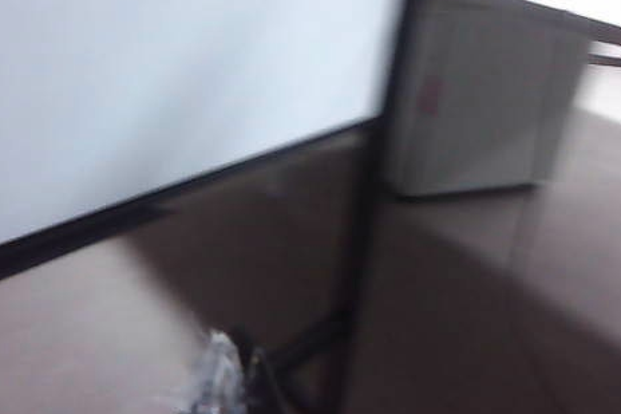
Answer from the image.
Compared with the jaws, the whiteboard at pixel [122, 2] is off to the left.
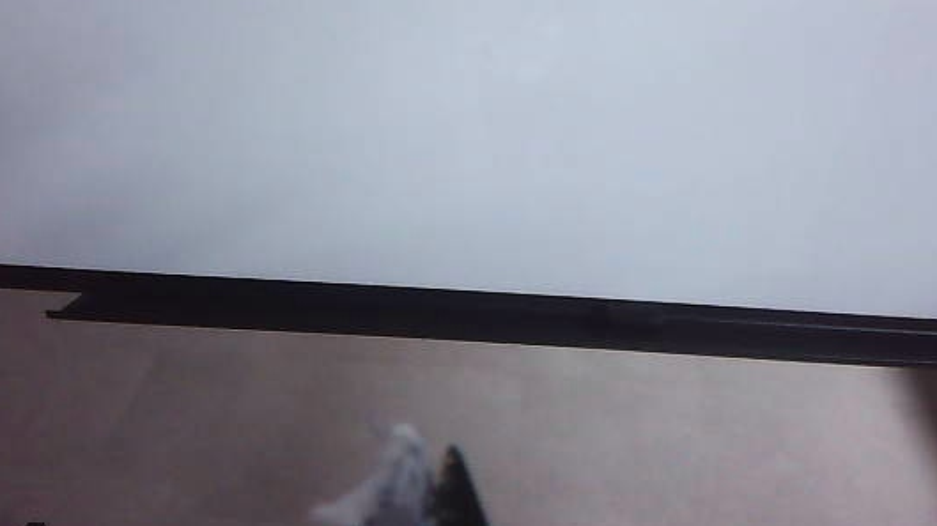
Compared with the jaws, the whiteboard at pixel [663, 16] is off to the right.
